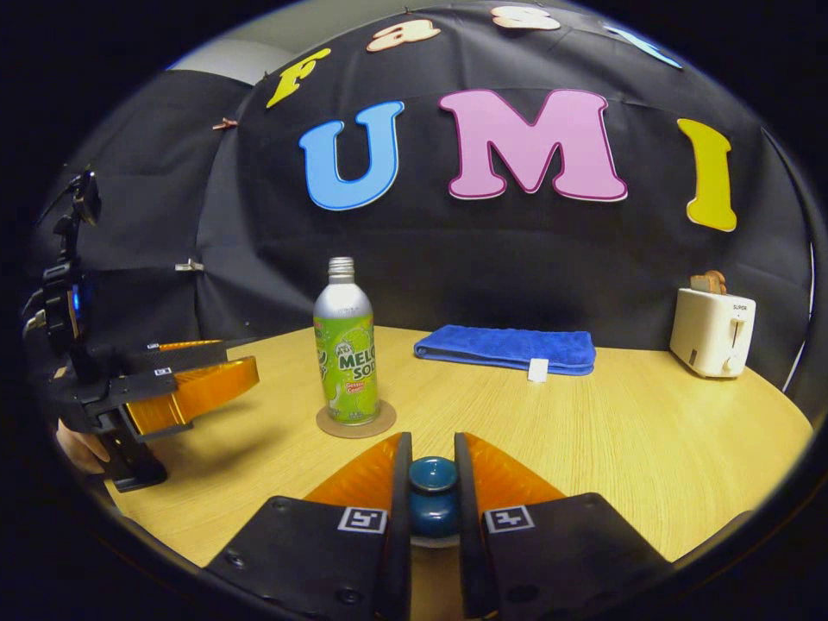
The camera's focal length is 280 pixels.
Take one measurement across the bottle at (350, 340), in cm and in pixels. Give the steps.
Actual size ≈ 6.3 cm
Edges: (315, 343), (374, 339)
Apparent size = √((374 − 315)² + (343 − 339)²) = 59 px
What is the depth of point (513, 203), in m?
0.546
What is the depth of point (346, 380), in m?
0.280
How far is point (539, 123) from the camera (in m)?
0.427
